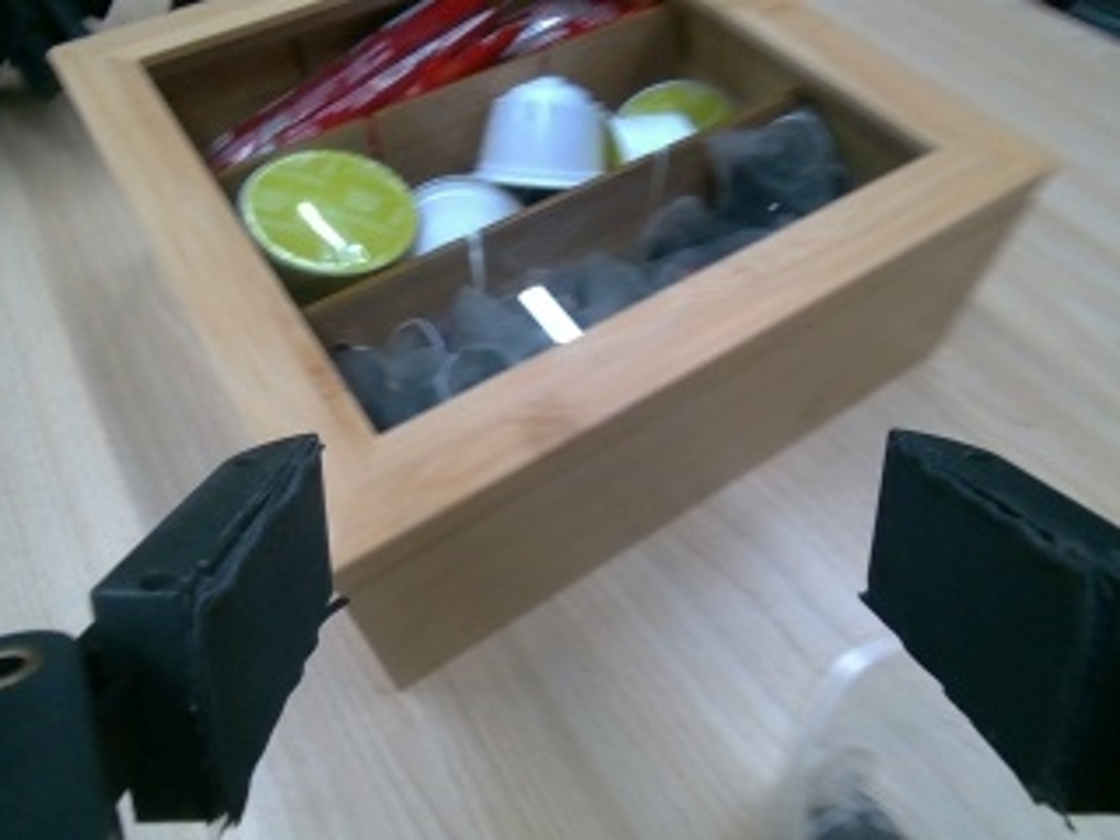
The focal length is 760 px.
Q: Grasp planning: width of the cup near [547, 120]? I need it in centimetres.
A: 4.1 centimetres
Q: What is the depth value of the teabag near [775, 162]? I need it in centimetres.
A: 23.9 centimetres
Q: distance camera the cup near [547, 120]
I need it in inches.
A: 10.1 inches
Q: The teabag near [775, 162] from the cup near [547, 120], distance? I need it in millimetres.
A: 76 millimetres
